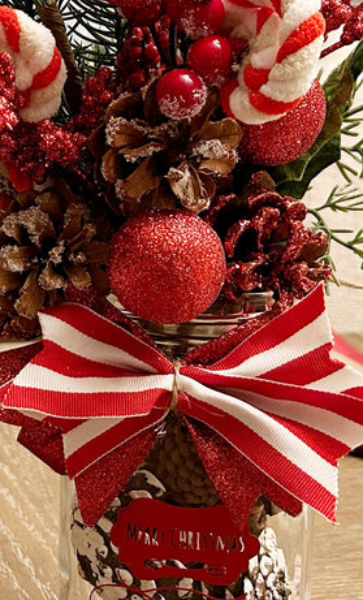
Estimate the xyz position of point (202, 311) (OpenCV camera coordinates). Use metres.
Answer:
(0.01, 0.00, 0.39)

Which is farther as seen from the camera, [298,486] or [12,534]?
[12,534]

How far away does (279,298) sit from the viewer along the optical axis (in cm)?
42

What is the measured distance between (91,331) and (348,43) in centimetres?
15

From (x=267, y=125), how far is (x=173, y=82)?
0.13 feet

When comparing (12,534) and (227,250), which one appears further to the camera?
(12,534)

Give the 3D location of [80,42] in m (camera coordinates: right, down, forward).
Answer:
(-0.04, -0.10, 0.44)

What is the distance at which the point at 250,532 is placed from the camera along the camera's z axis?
1.39 feet

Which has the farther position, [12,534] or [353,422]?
[12,534]

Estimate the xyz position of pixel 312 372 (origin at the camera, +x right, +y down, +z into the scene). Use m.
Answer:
(0.05, 0.03, 0.42)

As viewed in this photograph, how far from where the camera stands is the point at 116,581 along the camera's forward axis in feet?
1.43

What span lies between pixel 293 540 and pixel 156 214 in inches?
5.6

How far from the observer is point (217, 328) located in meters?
0.42

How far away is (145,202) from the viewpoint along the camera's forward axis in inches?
15.5

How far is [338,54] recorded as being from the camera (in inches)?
47.2

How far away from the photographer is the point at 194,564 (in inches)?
16.5

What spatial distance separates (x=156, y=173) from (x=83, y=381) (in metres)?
0.08

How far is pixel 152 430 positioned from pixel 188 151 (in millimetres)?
97

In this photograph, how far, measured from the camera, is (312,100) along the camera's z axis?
393 millimetres

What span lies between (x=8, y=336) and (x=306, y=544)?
0.14 metres

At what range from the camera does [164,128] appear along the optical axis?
1.24ft
